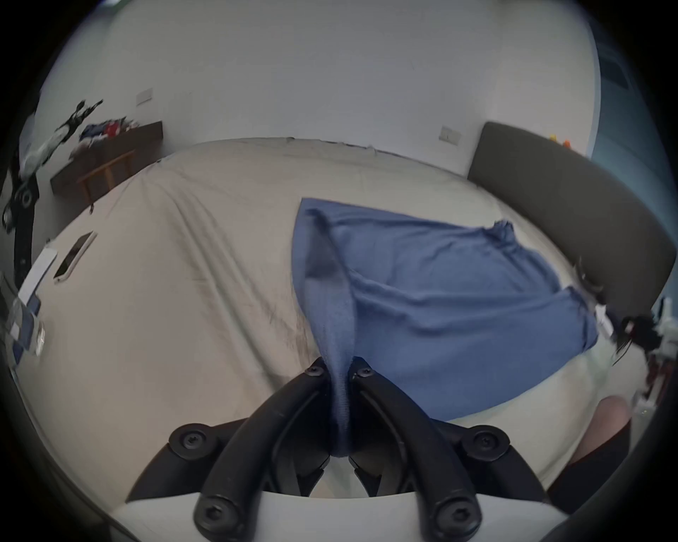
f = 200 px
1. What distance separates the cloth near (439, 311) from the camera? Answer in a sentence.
Relative to the camera, the cloth near (439, 311) sits at a depth of 0.205 meters.
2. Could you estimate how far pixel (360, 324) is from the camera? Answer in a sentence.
Along the camera's viewing axis, pixel (360, 324) is 0.181 meters out.
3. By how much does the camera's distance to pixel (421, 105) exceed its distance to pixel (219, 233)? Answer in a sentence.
Measured from the camera, pixel (421, 105) sits behind pixel (219, 233) by 0.655 meters.
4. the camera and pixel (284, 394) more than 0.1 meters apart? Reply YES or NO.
NO.
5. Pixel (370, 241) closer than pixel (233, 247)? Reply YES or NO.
NO.
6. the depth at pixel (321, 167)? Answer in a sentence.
The camera sees pixel (321, 167) at a depth of 0.564 meters.
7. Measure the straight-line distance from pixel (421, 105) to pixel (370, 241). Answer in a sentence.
Going straight from pixel (421, 105) to pixel (370, 241) covers 1.271 meters.
